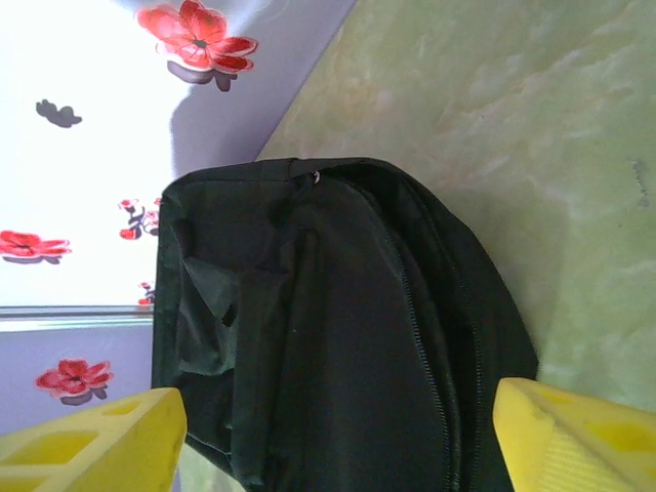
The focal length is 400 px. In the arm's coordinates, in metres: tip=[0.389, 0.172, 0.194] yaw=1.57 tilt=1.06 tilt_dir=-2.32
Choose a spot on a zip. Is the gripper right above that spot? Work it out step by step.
Zip: pixel (410, 308)
Going straight down, the gripper lands at: (620, 356)
Gap right in the image ~ -0.060 m
Gap up in the image ~ 0.027 m
Image right, in the arm's axes = (cos(yaw), sin(yaw)) = (cos(1.57), sin(1.57)) = (0.001, 1.000)
Image up, in the arm's axes = (-sin(yaw), cos(yaw)) = (-1.000, 0.001)
Move = gap right * image right + gap up * image up = -0.060 * (0.001, 1.000) + 0.027 * (-1.000, 0.001) = (-0.027, -0.060) m
New position = tip + move = (0.389, 0.172) + (-0.027, -0.060) = (0.362, 0.112) m
Length of the move = sqrt((-0.027)**2 + (-0.060)**2) = 0.066 m
Lined up (within 0.02 m)? 0.066 >= 0.02, so no
